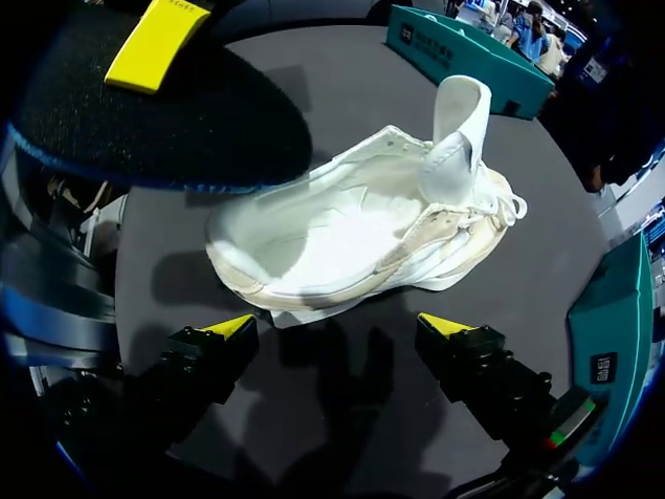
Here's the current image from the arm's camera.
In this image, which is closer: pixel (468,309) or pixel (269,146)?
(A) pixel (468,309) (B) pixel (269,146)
B

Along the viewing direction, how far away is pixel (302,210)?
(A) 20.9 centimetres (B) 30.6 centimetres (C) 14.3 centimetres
C

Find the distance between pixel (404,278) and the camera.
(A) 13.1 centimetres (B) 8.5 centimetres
A

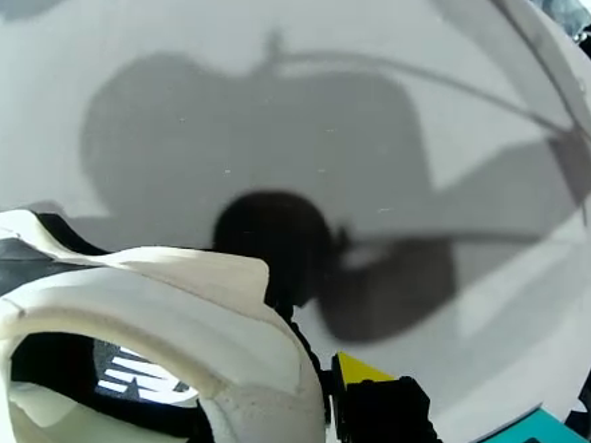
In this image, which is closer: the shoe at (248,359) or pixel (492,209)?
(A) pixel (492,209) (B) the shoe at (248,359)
B

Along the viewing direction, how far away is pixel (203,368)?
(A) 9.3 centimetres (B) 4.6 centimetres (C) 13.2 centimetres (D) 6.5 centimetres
D

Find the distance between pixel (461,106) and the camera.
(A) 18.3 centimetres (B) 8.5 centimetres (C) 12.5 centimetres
A

